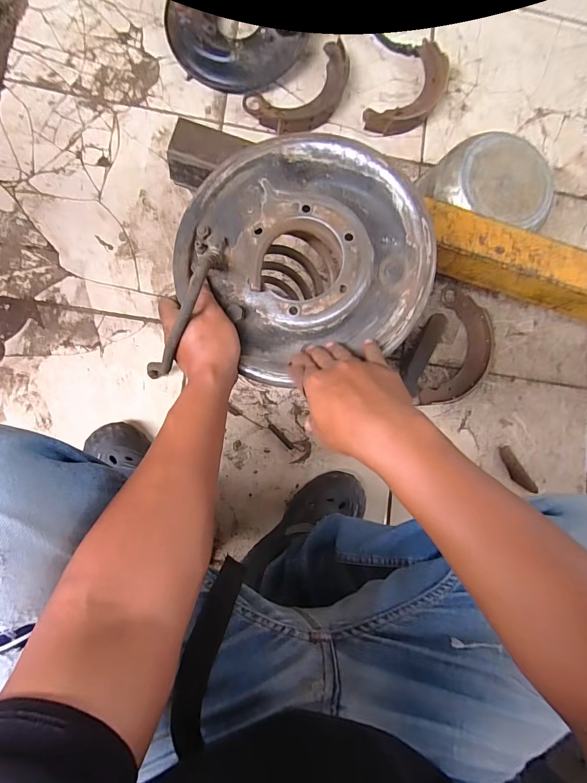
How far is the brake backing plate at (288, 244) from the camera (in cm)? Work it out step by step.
Edges: (172, 259), (436, 259)
Physical size parallel to the image plane ~ 28.0 cm
Size in the image = 436 - 172 = 264 px
Focal length ~ 380 px
Distance = focal length * physical size / size in the image = 380 * 28.0 / 264 = 40.3 cm
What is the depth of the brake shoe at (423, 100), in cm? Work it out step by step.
Edges: (437, 43), (365, 130)
Physical size parallel to the image plane ~ 22.3 cm
Size in the image = sqrt((437 - 365)**2 + (130 - 43)**2) = 113 px
Distance = focal length * physical size / size in the image = 380 * 22.3 / 113 = 75.0 cm
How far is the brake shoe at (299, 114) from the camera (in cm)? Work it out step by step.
Edges: (246, 112), (344, 46)
Physical size parallel to the image plane ~ 22.9 cm
Size in the image = sqrt((344 - 246)**2 + (112 - 46)**2) = 118 px
Distance = focal length * physical size / size in the image = 380 * 22.9 / 118 = 73.7 cm
